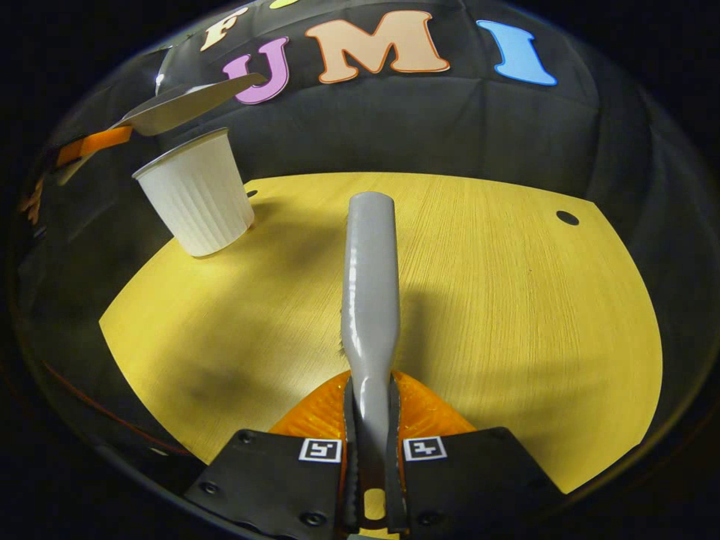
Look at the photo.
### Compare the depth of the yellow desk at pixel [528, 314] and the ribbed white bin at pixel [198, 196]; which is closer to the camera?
the yellow desk

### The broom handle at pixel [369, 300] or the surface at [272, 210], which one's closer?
the broom handle at pixel [369, 300]

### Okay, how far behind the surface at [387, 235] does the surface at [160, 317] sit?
4.9 in

